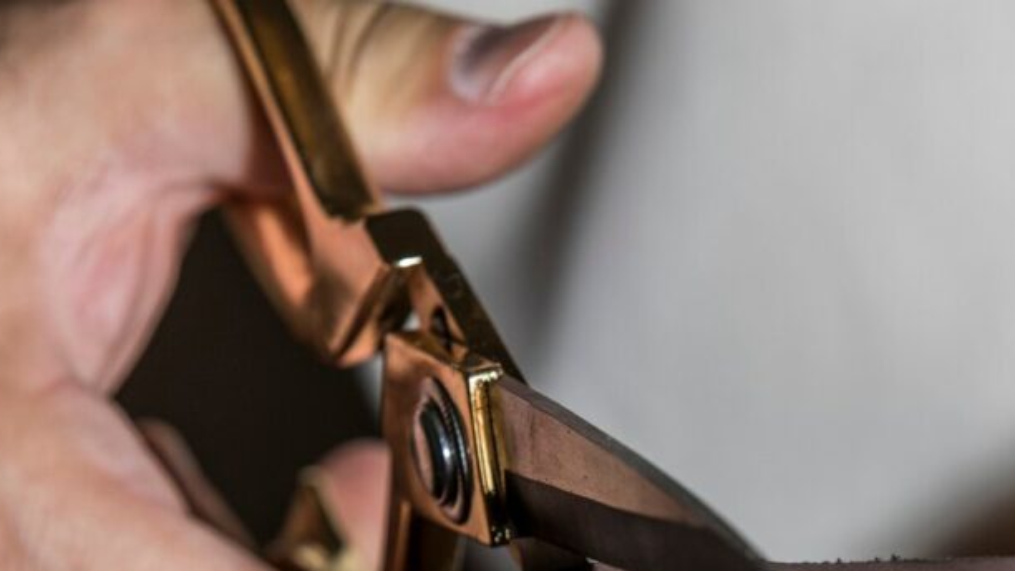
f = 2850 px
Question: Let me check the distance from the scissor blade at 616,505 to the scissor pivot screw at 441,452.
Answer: 4.7 cm

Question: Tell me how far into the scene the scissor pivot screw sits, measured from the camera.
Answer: 34.2 cm

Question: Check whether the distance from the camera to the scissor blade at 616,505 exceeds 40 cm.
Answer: No

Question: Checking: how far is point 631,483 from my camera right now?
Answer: 29.7 cm

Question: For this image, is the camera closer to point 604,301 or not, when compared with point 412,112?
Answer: No

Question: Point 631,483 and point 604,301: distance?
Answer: 20.6 cm

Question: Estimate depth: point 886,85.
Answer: 43.2 cm

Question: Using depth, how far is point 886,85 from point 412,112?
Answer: 7.2 cm

